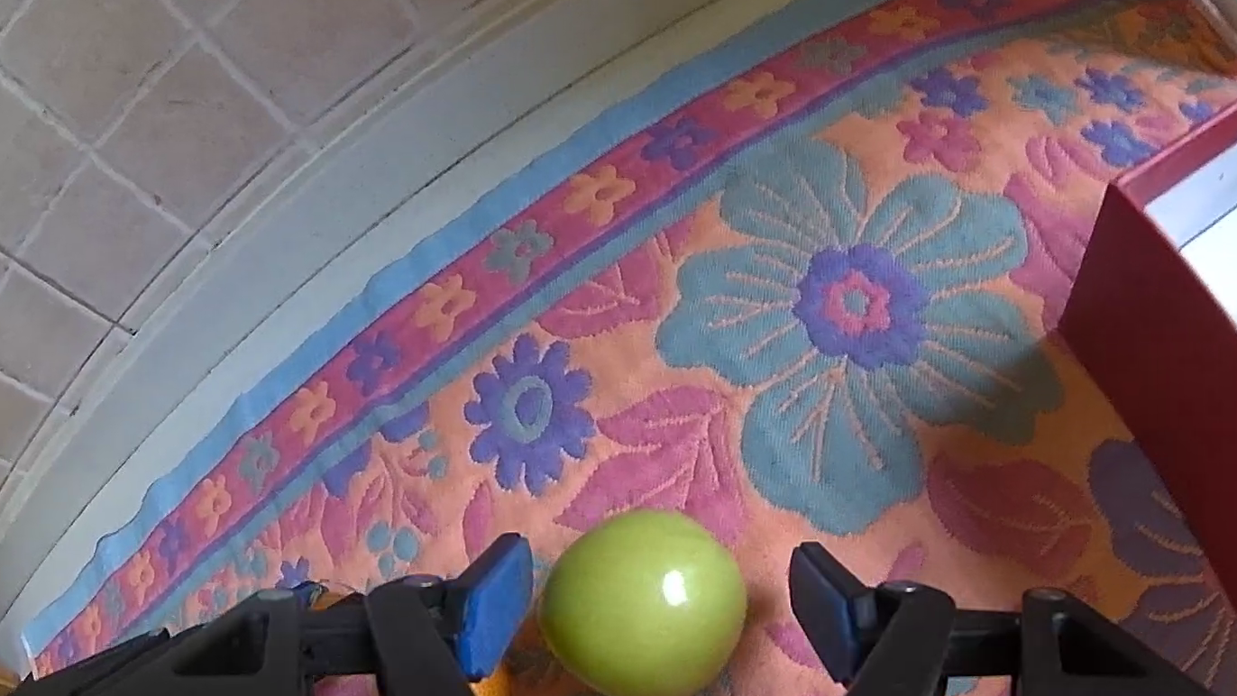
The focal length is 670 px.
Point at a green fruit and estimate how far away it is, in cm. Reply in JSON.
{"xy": [641, 609], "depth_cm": 14.6}
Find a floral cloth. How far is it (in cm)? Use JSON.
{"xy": [782, 319], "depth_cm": 21.0}
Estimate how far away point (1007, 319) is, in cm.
18.6
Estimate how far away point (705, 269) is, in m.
0.227
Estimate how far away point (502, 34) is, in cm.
26.3
